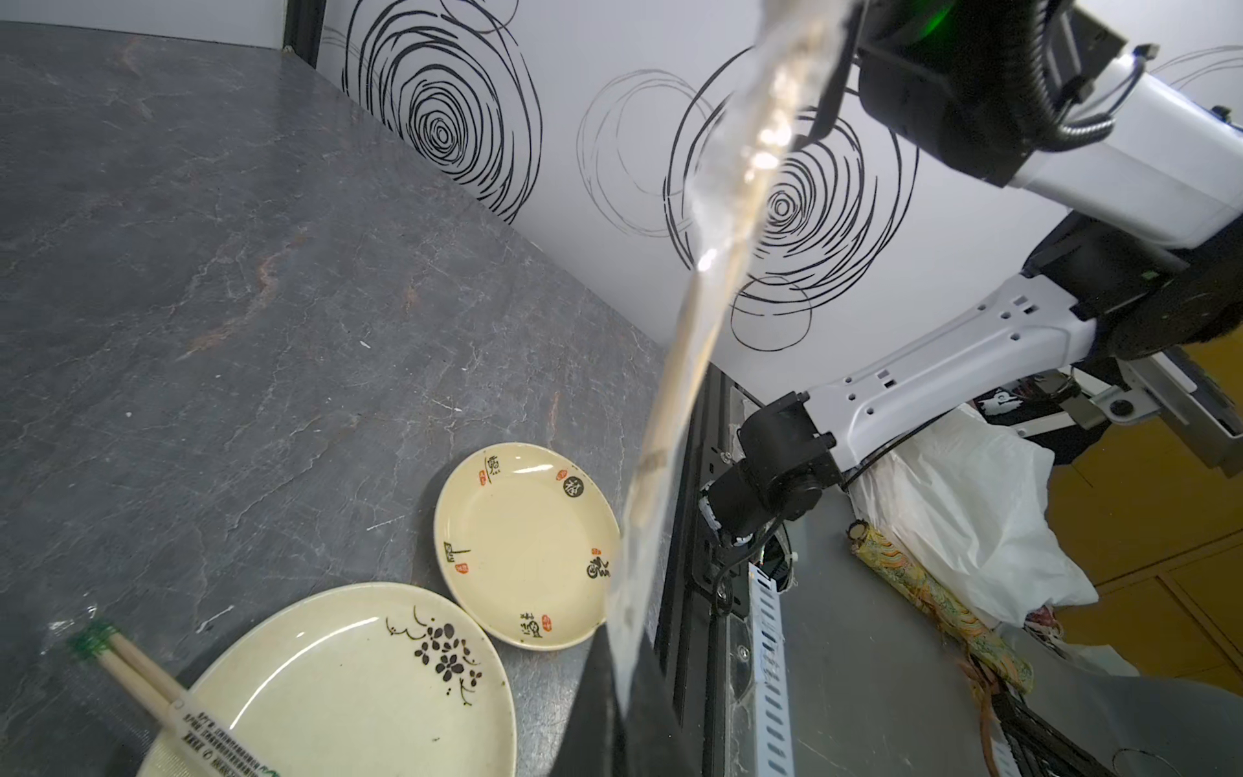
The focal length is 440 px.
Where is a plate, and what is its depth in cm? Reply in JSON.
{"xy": [528, 540], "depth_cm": 33.0}
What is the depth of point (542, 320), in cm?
52.8
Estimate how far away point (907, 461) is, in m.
0.683
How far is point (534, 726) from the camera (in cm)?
26.0
